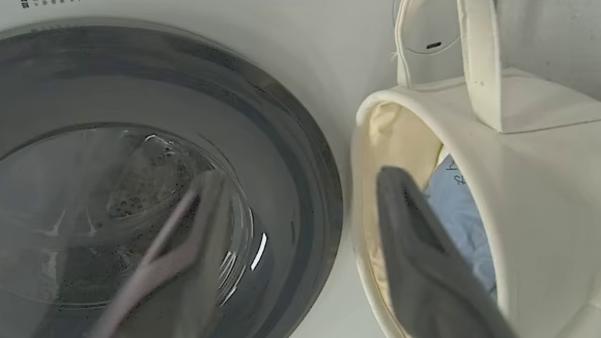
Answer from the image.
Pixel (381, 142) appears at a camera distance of 53.8 cm.
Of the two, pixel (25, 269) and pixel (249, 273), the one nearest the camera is pixel (25, 269).
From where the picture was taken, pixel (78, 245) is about 55.2 cm away.
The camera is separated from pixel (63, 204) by 51.6 cm.
